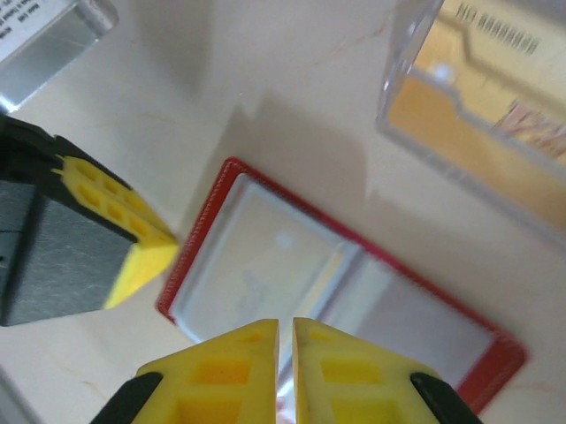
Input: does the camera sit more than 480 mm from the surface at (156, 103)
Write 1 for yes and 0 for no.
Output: 0
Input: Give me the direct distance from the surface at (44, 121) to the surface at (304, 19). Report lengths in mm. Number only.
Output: 194
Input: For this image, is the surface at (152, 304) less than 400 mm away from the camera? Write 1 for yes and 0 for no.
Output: 1
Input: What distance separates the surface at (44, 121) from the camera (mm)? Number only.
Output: 240
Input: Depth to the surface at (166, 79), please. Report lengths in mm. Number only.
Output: 198
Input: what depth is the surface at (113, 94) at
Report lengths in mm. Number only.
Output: 214
